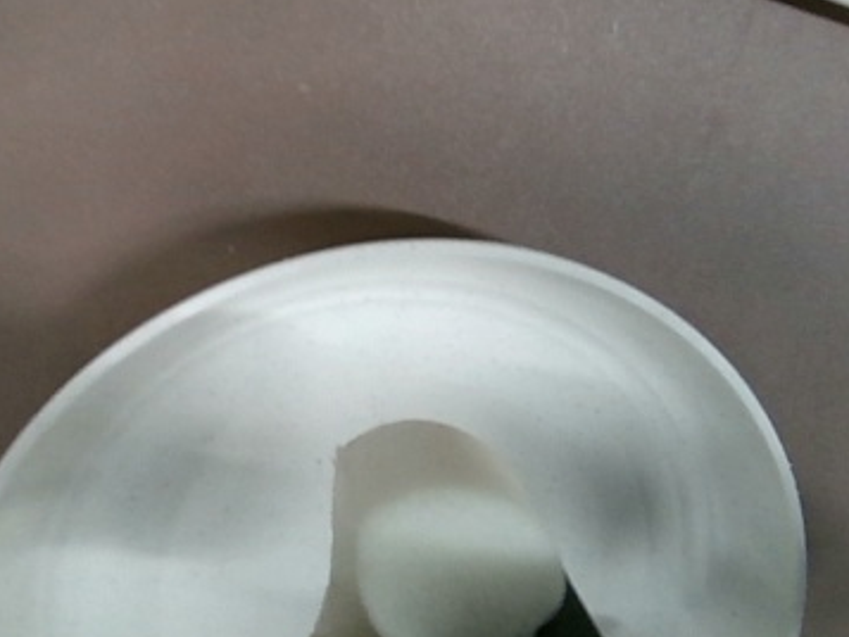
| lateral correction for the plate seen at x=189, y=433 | left |
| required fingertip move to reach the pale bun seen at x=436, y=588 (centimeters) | 3.1 right, 1.7 up and 3.0 back |
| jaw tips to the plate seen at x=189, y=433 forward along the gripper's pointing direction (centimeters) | 2.8 |
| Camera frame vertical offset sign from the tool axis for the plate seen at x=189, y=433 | up |
